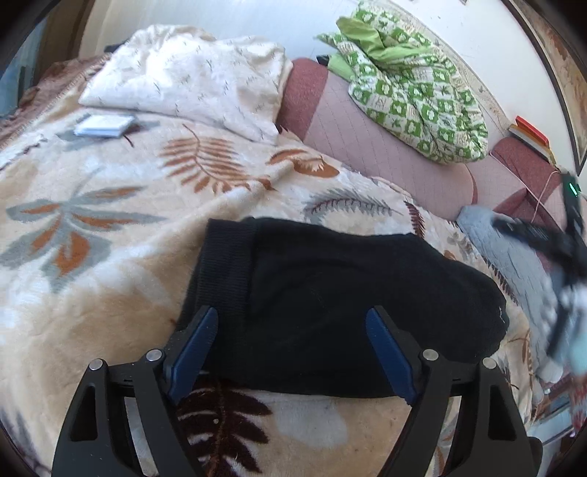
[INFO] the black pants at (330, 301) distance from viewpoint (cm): 15.9
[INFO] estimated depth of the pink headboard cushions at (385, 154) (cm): 49.6
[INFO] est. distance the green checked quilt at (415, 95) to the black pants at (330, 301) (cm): 52.3
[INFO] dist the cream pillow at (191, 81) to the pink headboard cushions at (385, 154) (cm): 46.1
